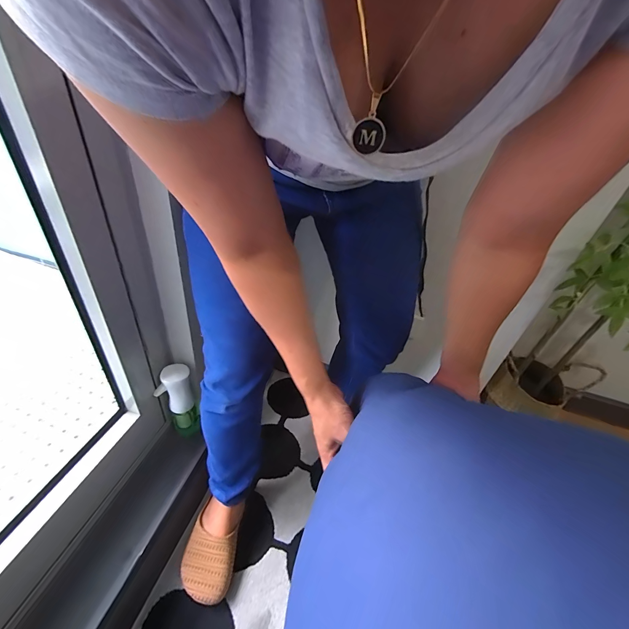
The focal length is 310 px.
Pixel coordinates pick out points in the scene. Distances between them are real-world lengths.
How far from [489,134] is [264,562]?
74.2 cm

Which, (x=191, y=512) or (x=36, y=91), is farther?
(x=191, y=512)

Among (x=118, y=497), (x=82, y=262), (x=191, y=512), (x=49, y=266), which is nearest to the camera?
(x=82, y=262)

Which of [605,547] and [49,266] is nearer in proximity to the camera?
[605,547]

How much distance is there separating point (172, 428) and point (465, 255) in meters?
0.679

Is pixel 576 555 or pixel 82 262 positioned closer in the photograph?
pixel 82 262

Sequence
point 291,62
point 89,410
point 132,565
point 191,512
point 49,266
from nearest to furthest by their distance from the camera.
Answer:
point 291,62
point 132,565
point 191,512
point 89,410
point 49,266

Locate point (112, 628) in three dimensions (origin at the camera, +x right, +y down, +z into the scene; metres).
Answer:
(-0.321, 0.500, 0.457)

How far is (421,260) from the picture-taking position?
0.527 metres

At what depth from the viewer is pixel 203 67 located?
0.150 m

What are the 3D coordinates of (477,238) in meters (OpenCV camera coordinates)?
(0.164, -0.075, 0.330)

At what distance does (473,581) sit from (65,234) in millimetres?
861

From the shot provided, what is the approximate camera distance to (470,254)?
0.344m

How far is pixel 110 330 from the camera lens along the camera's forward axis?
0.474m

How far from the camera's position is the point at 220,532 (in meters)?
0.579

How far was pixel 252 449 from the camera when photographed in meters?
0.578

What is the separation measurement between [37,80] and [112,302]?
0.870 ft

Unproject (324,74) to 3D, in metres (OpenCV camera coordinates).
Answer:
(0.004, -0.116, 0.159)

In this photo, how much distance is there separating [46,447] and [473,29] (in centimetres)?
106.4

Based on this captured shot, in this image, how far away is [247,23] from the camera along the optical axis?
0.467 feet

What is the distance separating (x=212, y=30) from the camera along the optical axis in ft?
0.457

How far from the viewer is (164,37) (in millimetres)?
132

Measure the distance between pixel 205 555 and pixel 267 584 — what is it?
0.129m
